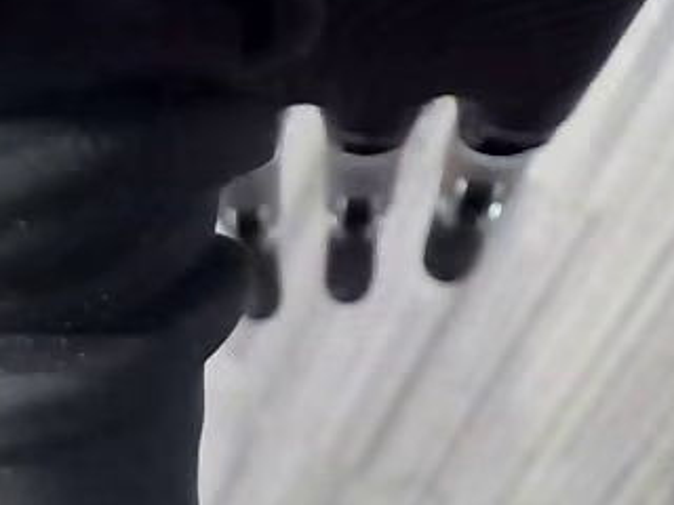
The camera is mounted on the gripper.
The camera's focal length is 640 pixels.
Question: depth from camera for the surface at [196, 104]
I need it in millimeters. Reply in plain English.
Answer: The distance between the lens and the surface at [196, 104] is 53 mm.

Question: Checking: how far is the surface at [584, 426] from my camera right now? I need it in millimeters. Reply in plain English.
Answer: The distance from the camera to the surface at [584, 426] is 531 mm.

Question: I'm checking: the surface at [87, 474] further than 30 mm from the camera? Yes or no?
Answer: yes

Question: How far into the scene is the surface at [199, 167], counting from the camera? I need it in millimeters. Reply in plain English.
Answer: The range from the camera to the surface at [199, 167] is 55 mm.

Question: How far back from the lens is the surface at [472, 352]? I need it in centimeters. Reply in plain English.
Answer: From the viewpoint of this photo, the surface at [472, 352] is 58.1 cm away.

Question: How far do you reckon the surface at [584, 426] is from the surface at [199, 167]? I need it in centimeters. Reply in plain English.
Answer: The 3D distance between the surface at [584, 426] and the surface at [199, 167] comes to 54.6 cm.

